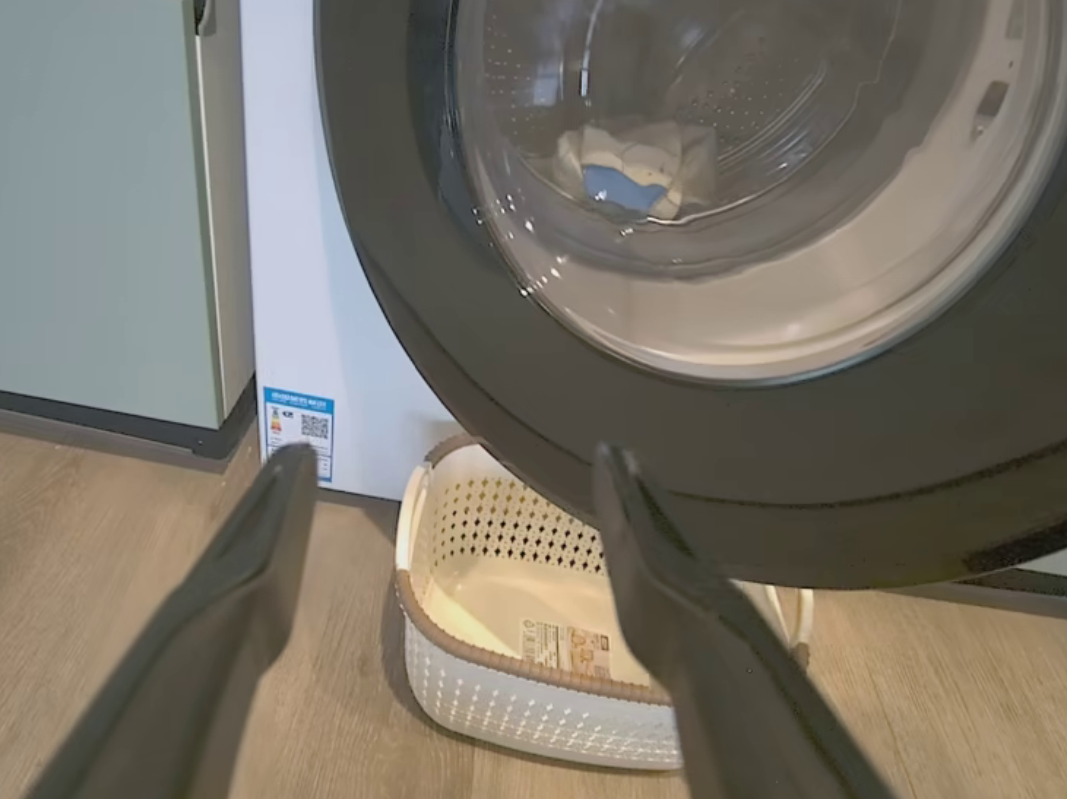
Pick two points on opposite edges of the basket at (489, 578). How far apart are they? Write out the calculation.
Physical span ≈ 24.7 cm
Edges: (434, 451), (569, 759)
Span in pixels = √((569 − 434)² + (759 − 451)²) = 336 px
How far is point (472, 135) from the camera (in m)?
0.476
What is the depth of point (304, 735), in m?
0.537
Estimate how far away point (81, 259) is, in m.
0.578
